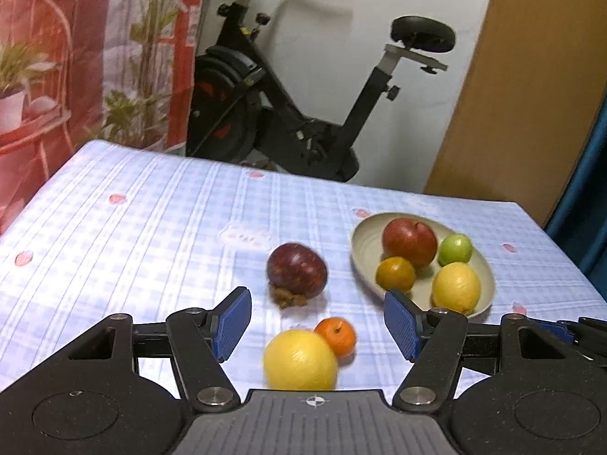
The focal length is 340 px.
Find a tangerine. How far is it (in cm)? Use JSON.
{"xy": [336, 335], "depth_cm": 27.8}
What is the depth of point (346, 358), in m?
0.294
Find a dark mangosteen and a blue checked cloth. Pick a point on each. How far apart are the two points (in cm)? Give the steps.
Dark mangosteen: at (296, 270), depth ≈ 30.8 cm
Blue checked cloth: at (139, 234), depth ≈ 36.6 cm
Gap in the image plane ≈ 19.2 cm
Depth gap = 36.6 − 30.8 = 5.8 cm
Straight-line distance = √(gap in the image plane² + depth gap²) = √(19.2² + 5.8²) = 20.1 cm
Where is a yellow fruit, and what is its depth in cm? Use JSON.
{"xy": [300, 360], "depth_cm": 22.7}
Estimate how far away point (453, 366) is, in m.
0.068
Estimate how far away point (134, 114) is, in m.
0.943
